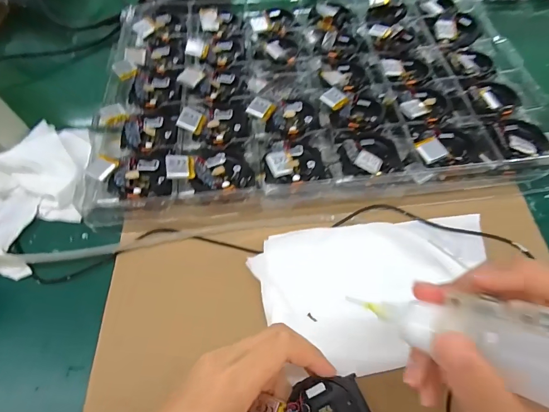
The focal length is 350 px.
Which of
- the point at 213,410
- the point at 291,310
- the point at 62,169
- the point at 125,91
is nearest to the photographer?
the point at 213,410

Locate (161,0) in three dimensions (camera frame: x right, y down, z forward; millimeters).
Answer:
(-151, -275, 482)

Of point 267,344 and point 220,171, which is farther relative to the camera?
point 220,171

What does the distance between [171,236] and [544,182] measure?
36.0cm

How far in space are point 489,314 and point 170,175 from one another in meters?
0.246

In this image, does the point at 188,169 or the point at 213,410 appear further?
the point at 188,169

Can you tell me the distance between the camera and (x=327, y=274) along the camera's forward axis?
0.286 metres

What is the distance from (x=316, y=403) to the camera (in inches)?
8.48

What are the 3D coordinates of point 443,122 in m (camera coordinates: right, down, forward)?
(0.164, -0.081, 0.328)

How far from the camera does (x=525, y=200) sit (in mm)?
315

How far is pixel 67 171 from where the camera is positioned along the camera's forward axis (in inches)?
13.28

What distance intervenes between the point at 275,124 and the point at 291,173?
0.067 m

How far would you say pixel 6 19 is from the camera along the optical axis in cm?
52.5

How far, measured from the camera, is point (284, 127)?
0.334 meters

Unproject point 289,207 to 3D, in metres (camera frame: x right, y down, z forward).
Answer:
(0.015, 0.001, 0.336)

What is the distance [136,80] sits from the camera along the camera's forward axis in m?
0.380

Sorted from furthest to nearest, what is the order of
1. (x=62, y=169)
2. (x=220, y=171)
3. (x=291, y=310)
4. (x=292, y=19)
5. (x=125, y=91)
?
(x=292, y=19)
(x=125, y=91)
(x=62, y=169)
(x=220, y=171)
(x=291, y=310)

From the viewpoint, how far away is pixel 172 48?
42.1 cm

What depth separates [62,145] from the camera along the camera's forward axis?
1.136 feet

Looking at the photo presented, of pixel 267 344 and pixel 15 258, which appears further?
pixel 15 258

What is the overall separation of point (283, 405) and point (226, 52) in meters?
0.367

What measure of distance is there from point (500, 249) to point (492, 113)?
13.3 cm

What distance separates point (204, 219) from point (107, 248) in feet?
0.288
